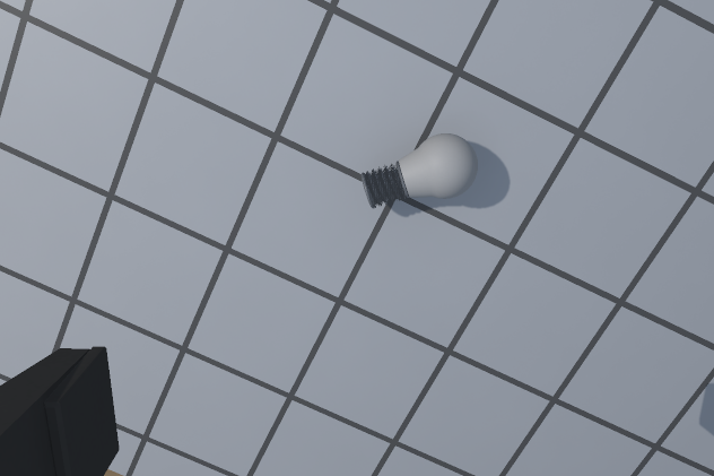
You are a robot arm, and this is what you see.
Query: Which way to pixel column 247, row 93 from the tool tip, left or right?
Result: Left.
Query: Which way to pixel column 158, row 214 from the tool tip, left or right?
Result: Left.
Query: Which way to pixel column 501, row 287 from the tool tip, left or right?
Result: Right.
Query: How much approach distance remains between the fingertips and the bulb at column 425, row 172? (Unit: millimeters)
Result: 177 millimeters.
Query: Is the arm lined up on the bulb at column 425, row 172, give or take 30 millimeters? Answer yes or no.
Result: Yes.
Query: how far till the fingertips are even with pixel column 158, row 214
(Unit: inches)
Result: 8.1 inches.
